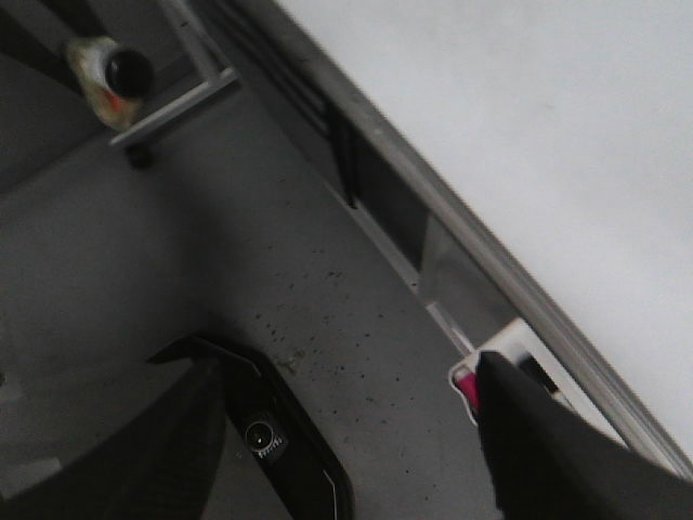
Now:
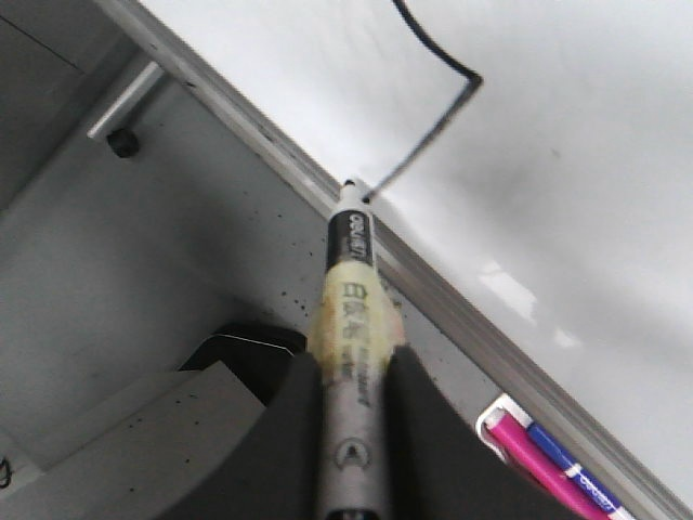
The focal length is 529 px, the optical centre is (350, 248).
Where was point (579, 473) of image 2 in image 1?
hidden
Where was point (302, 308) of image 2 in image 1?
[272, 333]
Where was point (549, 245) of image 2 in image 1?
[536, 168]
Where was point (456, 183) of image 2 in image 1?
[484, 128]
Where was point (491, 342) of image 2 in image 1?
[485, 245]
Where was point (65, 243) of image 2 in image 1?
[57, 233]
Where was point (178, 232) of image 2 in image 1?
[169, 242]
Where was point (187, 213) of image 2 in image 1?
[183, 228]
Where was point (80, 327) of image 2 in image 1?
[51, 315]
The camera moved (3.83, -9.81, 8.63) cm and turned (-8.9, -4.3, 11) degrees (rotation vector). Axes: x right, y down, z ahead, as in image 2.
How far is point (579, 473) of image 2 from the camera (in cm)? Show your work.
In image 1: hidden, so can't triangulate
Depth ≈ 32.4 cm
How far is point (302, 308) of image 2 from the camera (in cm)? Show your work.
In image 1: (272, 333)
Lens distortion: small
Corrected for the turn = (272, 333) rotated by (8.9, 4.3, -11) degrees = (322, 259)
Disparity in y = 259 - 308 = -49 px
Pixels from centre = 259 - 248 = 11 px
Depth = (focal length * move down - pixels from centre * move ahead) / disparity = (529 * (-9.81) - 11 * 8.63) / (-49) = (-5189.49 - 94.93) / (-49) = -5284.42 / (-49) = 107.8 cm
